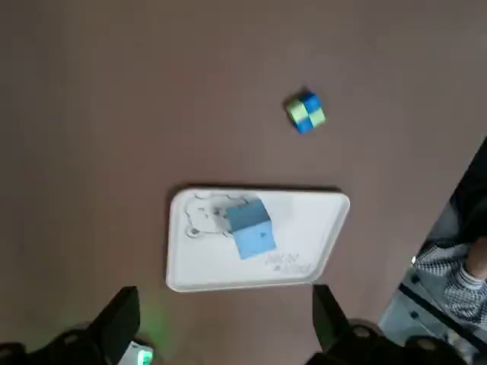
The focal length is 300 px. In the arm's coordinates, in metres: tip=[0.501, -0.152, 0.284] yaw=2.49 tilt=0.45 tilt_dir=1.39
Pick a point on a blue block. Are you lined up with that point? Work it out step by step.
Blue block: at (248, 226)
Going straight down, the gripper lands at: (192, 123)
Offset right in the picture ≈ 0.065 m
Offset up in the picture ≈ -0.148 m
Picture right, in the arm's axes = (cos(yaw), sin(yaw)) = (cos(2.49), sin(2.49)) = (-0.795, 0.606)
Picture up, in the arm's axes = (-sin(yaw), cos(yaw)) = (-0.606, -0.795)
Move = offset right × picture right + offset up × picture up = 0.065 × (-0.795, 0.606) + (-0.148) × (-0.606, -0.795) = (0.038, 0.157) m
Target = tip + move = (0.501, -0.152) + (0.038, 0.157) = (0.539, 0.005) m
Distance to move = √(0.038² + 0.157²) = 0.162 m
Lined up (within 0.02 m)? 0.162 ≥ 0.02, so no
